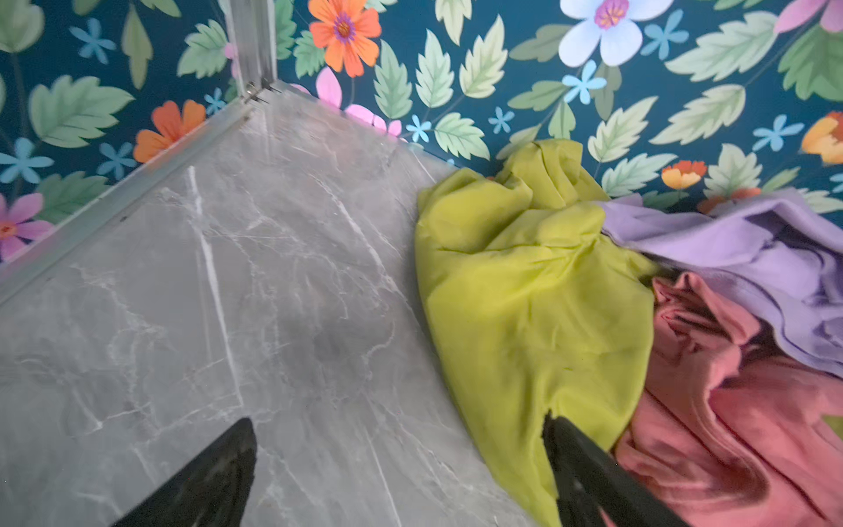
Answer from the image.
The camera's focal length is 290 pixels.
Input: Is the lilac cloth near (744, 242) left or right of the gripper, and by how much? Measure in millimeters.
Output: My estimate is 273 millimeters to the right.
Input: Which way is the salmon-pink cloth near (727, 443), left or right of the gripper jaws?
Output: That's right.
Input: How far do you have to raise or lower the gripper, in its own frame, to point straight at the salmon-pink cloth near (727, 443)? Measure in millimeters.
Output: The up/down move of the end effector in its own frame that lines it up with the salmon-pink cloth near (727, 443) is 65 millimeters down.
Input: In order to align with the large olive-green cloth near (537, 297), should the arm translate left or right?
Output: I'm going with right.
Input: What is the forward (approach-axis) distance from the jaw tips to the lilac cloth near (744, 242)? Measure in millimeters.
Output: 151 millimeters or so.
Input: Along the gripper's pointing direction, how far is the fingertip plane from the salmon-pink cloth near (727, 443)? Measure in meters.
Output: 0.039 meters in the pointing direction.
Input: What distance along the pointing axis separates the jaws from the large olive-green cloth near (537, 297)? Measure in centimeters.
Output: Close to 14.0 centimeters.
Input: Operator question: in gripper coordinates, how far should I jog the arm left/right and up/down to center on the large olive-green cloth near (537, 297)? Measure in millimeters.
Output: Move the gripper 110 millimeters to the right and 40 millimeters down.
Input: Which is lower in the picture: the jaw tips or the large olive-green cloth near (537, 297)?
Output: In the picture, the jaw tips appear lower than the large olive-green cloth near (537, 297).
